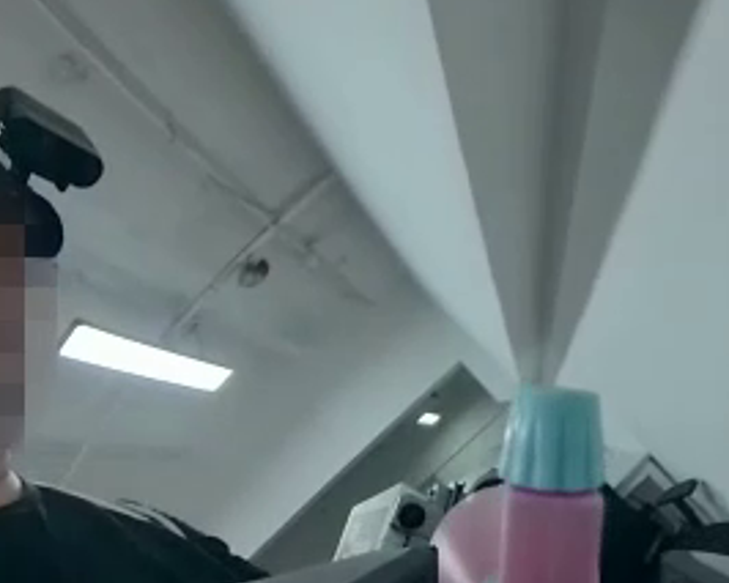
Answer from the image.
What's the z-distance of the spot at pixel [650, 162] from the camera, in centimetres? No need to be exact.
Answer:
39 centimetres
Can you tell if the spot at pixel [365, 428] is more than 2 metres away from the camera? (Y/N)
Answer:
Y
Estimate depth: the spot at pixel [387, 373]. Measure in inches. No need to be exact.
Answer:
135 inches
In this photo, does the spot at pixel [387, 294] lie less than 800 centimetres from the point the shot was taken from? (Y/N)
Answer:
Y
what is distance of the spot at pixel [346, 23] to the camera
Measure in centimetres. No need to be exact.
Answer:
50 centimetres
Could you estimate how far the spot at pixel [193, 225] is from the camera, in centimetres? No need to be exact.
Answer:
239 centimetres
